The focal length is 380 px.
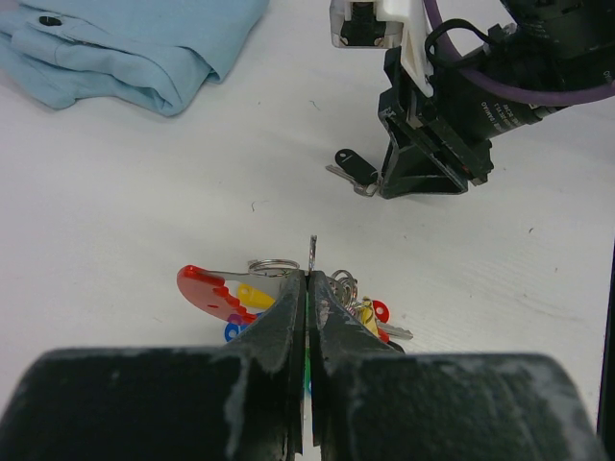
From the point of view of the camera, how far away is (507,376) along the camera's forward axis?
1.30 inches

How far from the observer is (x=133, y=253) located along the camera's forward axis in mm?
313

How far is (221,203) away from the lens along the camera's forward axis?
1.103 feet

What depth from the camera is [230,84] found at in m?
0.40

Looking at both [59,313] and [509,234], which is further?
[509,234]

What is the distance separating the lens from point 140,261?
1.015 ft

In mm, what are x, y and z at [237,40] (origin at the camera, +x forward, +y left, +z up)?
(400, 81, 203)

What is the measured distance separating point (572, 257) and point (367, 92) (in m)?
0.25

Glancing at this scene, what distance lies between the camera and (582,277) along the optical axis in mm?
314

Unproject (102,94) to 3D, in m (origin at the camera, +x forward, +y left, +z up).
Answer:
(0.389, 0.222, 0.142)

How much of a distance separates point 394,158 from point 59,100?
0.34 m

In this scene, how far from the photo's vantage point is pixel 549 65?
0.19 meters

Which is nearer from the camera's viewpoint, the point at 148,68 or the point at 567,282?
the point at 567,282

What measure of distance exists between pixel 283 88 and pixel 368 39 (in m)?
0.21

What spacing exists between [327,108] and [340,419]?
1.264ft

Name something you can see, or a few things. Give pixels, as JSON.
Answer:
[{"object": "keyring", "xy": [206, 289]}]

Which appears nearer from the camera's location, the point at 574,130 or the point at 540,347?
the point at 540,347

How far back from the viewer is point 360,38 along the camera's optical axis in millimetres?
205
